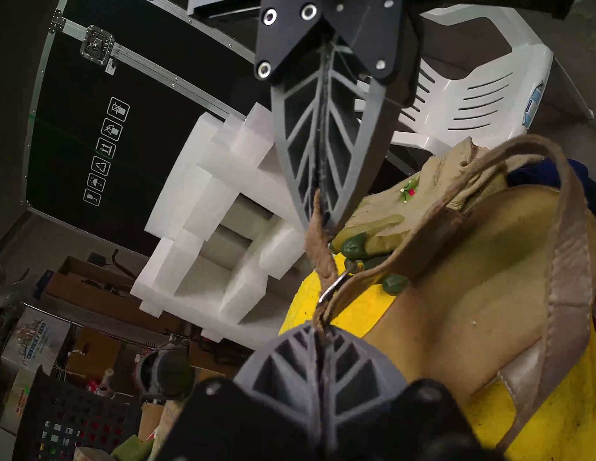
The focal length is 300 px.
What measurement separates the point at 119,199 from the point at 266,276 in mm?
728

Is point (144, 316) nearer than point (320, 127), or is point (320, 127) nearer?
point (320, 127)

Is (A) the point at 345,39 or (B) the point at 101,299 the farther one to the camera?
(B) the point at 101,299

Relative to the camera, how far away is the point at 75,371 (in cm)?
170.3

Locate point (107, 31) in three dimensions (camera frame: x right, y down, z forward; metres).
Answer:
(-0.603, -0.629, 0.858)

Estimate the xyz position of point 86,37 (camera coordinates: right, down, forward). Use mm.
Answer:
(-684, -623, 857)

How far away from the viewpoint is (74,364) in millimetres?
1721

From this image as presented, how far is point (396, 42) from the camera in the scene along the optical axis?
0.08 meters

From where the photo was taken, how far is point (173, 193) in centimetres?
110.1

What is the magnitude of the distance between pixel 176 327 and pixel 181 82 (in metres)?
1.98

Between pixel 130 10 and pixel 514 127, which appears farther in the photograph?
pixel 130 10

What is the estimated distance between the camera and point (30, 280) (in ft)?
7.60

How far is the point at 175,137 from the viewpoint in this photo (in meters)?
1.10

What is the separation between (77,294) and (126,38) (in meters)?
2.36

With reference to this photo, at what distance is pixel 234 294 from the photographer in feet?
3.60

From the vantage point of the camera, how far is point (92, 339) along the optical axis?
191.6cm

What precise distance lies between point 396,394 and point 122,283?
127.86 inches

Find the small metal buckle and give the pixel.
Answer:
(332, 288)
